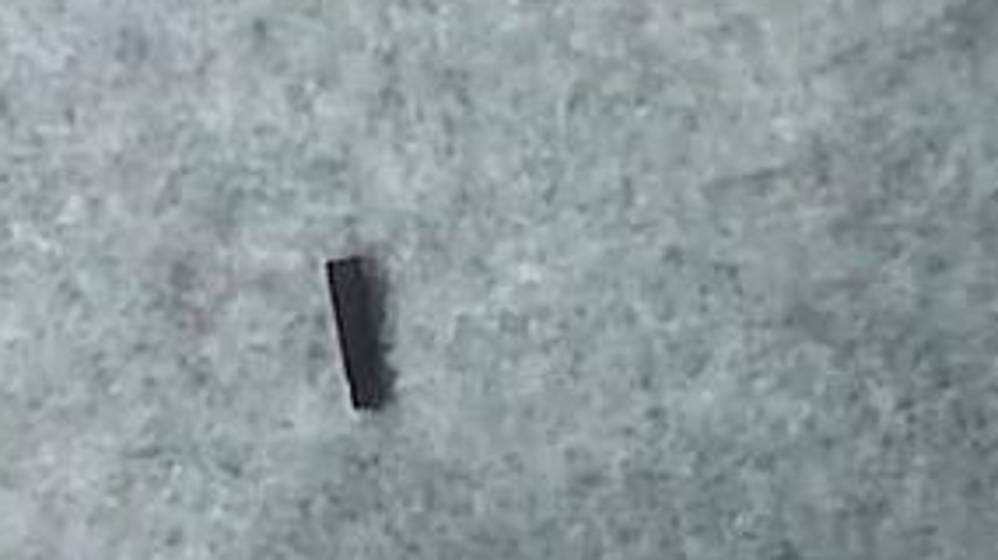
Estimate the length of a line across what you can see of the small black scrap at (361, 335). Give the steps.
Physical span: about 1.3 cm
Endpoints: (348, 256), (374, 408)
Span in the image = sqrt((374 - 348)^2 + (408 - 256)^2) = 154 px
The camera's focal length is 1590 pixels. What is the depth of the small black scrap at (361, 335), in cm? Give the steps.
Depth = focal length * physical span / span in the image = 1590 * 1.3 / 154 = 13.4 cm
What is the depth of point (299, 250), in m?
0.138
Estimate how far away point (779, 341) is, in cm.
13.4
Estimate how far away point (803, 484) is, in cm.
13.3
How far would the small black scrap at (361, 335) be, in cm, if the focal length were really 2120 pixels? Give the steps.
Depth = focal length * physical span / span in the image = 2120 * 1.3 / 154 = 17.9 cm
